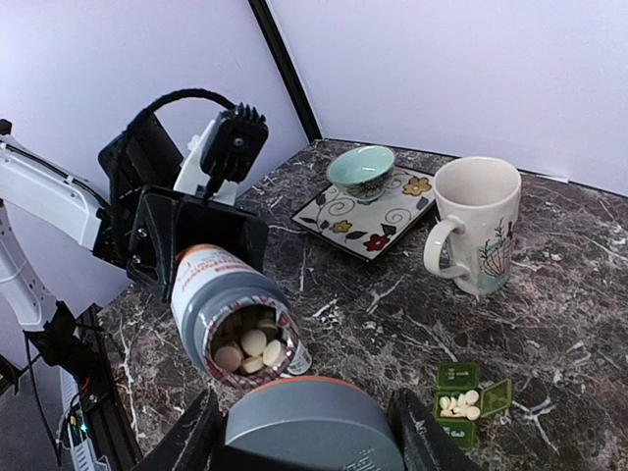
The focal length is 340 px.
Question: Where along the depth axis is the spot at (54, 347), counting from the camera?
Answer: 41.0 centimeters.

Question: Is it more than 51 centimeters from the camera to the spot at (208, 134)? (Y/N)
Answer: N.

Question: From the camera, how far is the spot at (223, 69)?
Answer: 72.0 centimeters.

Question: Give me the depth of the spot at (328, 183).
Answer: 68.1 centimeters.

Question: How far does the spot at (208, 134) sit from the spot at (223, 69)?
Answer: 60.2 centimeters.

